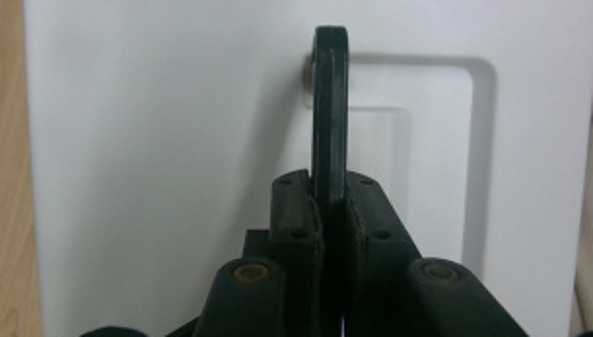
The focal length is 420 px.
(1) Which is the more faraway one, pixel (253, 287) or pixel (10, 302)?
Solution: pixel (10, 302)
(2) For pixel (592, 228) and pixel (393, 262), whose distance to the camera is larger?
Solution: pixel (592, 228)
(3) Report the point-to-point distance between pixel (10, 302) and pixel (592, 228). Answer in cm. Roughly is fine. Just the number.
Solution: 49
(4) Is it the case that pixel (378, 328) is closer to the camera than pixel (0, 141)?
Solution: yes
